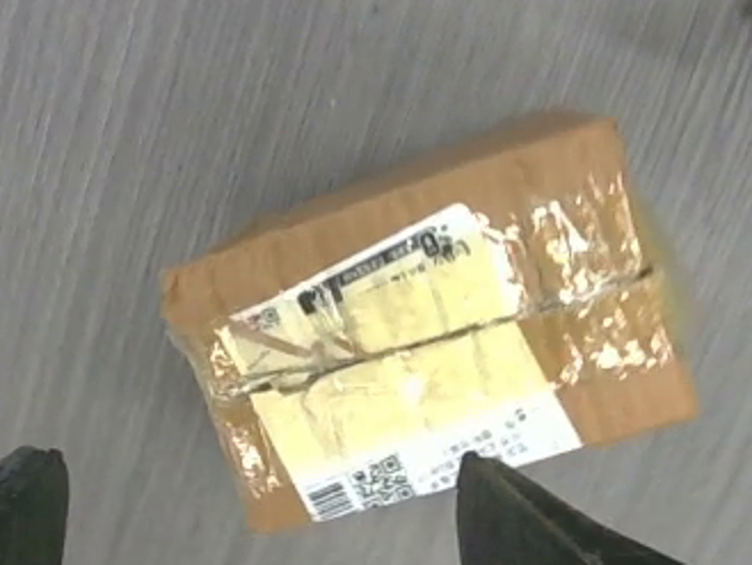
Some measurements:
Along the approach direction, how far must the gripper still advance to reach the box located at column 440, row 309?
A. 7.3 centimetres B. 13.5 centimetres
A. 7.3 centimetres
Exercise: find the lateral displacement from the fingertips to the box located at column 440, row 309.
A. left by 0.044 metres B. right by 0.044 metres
B. right by 0.044 metres
